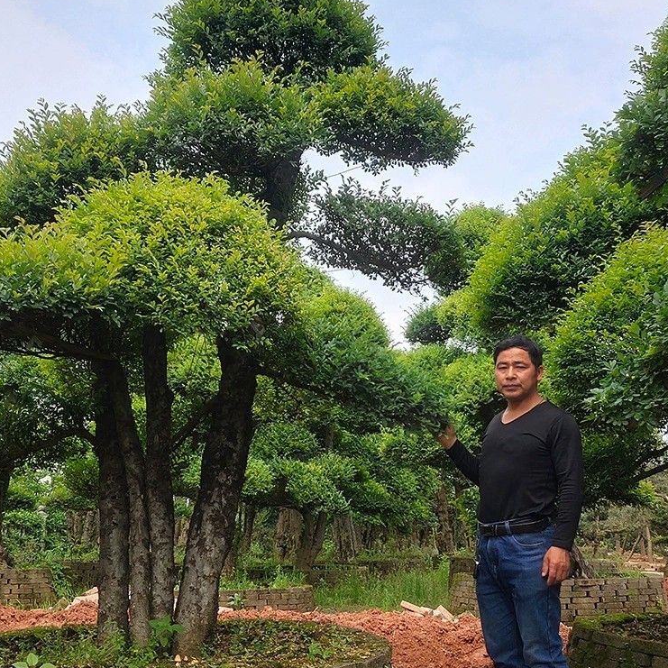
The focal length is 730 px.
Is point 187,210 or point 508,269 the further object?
point 508,269

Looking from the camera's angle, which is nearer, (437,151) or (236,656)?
(236,656)

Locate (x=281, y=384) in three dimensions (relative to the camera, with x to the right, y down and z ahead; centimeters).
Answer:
(-39, 37, 535)

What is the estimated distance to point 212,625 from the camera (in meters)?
4.74

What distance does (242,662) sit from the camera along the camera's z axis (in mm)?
4211

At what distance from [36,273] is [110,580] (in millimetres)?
2191

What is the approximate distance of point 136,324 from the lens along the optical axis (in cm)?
447

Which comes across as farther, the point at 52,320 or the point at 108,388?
the point at 108,388

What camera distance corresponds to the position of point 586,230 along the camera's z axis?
19.1 feet

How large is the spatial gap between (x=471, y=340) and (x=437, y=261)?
5.92 meters

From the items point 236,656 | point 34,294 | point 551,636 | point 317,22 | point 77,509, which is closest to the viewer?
point 551,636

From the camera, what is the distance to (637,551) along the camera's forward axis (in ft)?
83.2

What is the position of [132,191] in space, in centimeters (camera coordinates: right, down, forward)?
(-118, -84, 426)

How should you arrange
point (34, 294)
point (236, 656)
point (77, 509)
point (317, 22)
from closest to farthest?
1. point (34, 294)
2. point (236, 656)
3. point (317, 22)
4. point (77, 509)

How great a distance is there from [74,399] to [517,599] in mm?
3664

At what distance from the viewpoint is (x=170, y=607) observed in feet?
15.5

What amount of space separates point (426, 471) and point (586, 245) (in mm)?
8910

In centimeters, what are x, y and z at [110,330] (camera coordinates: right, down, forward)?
(-150, -2, 486)

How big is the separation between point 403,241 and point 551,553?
3584 millimetres

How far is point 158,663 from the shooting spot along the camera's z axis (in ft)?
13.8

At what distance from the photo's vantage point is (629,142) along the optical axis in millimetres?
3766

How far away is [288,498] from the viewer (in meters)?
11.3

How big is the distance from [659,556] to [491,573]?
2347 cm
